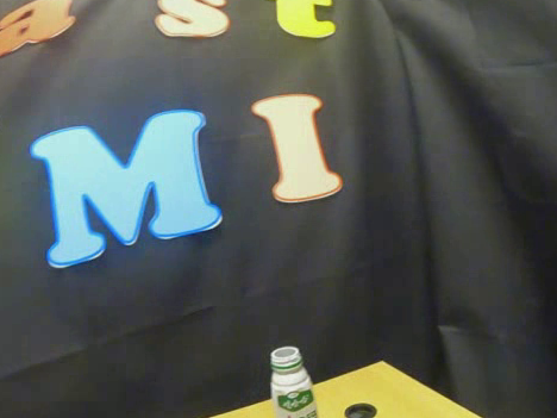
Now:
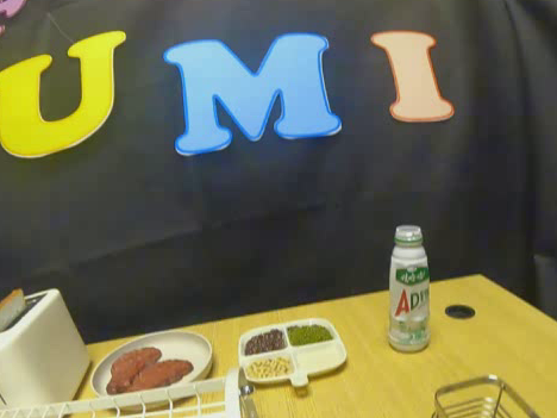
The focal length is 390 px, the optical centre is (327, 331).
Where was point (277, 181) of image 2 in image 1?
[159, 286]
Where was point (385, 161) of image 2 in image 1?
[271, 249]
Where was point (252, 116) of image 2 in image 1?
[125, 216]
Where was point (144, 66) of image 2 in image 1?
[13, 161]
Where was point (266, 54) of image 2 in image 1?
[137, 140]
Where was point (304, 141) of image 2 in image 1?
[182, 239]
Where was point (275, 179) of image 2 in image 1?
[156, 284]
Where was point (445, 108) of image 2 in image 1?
[332, 182]
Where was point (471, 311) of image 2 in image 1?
[373, 410]
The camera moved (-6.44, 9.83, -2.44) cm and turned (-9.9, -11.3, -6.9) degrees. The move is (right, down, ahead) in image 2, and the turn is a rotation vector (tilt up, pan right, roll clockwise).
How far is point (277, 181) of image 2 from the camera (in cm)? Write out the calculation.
In image 1: (159, 286)
Lens distortion: too large to triangulate
Estimated depth ≈ 74.7 cm
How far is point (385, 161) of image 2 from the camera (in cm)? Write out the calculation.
In image 1: (271, 249)
Lens distortion: too large to triangulate
Estimated depth ≈ 79.1 cm
